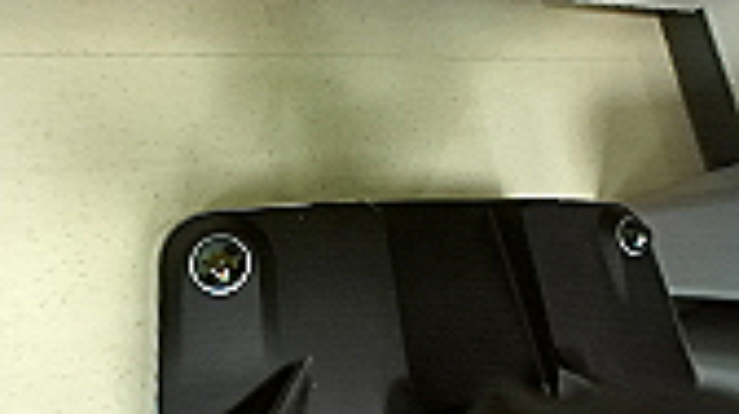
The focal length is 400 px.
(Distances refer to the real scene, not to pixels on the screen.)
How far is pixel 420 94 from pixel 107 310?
68.1 cm

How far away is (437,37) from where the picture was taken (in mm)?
892

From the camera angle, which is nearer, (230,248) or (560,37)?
(230,248)

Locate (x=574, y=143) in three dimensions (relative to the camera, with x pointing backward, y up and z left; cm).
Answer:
(-99.0, 15.9, -50.8)

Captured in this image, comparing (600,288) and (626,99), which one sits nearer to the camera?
(600,288)

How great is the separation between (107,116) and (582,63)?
3.578ft

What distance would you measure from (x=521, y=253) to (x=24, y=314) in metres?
0.679

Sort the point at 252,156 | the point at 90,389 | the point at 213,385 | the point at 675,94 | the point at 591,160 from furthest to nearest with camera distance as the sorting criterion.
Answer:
the point at 675,94 > the point at 591,160 > the point at 252,156 > the point at 90,389 > the point at 213,385

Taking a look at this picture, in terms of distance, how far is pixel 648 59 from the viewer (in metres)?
1.159

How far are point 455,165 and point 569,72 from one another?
1.500ft

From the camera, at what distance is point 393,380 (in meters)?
0.390

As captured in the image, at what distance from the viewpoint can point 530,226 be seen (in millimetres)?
511

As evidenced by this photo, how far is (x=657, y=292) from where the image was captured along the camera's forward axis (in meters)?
0.551

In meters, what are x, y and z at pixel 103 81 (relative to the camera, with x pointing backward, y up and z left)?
(-0.645, 0.203, 0.430)

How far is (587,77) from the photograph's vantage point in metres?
1.049

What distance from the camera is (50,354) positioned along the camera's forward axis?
21.75 inches

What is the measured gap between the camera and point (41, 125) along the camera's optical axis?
60.6 cm

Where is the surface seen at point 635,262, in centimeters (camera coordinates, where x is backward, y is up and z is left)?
(-55.2, -7.6, -36.9)

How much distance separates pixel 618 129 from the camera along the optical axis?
105.8 centimetres

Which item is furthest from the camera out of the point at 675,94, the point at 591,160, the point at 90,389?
the point at 675,94

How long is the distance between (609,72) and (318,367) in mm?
1123

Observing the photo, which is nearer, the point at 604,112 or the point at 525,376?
the point at 525,376

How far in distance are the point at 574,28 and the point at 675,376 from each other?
897 millimetres
